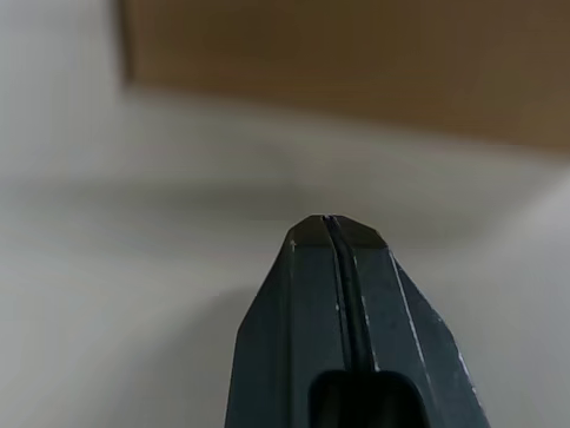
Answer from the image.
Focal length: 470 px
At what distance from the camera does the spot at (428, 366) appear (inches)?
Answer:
The spot at (428, 366) sits about 2.3 in away.
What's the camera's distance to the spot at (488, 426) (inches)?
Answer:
It's about 2.1 in away.
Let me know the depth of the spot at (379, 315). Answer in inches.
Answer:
Roughly 2.4 in.
